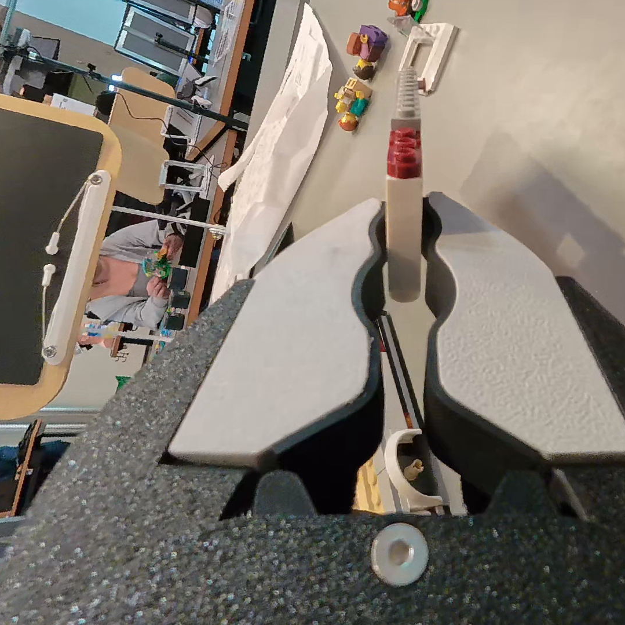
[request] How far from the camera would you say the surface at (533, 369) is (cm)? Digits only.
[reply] 7.2
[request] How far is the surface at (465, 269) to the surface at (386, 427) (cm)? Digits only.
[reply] 15.3
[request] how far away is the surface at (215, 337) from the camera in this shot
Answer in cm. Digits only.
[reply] 8.8
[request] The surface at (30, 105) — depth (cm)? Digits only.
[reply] 56.6
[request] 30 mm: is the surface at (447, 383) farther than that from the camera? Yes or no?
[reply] yes
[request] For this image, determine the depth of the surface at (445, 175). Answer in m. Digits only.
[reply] 0.224
